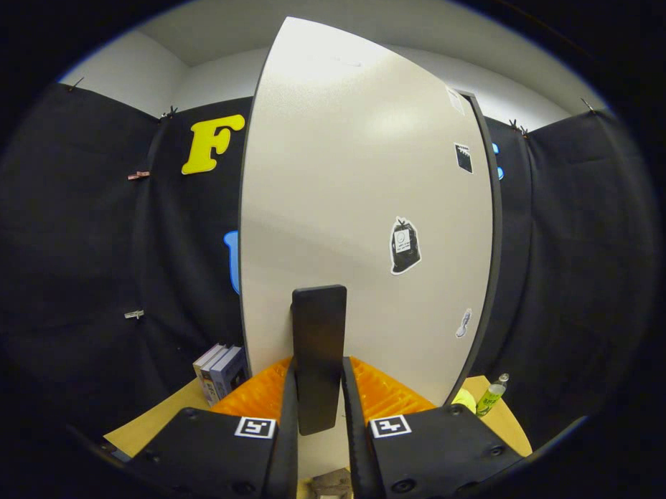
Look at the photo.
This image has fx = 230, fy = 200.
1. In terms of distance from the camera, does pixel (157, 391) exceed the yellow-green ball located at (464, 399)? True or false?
True
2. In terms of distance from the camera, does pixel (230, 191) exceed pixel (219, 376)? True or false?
True
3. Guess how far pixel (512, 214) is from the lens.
The camera is 81.2cm from pixel (512, 214).
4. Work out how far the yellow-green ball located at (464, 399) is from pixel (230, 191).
I'd say 107.2cm.
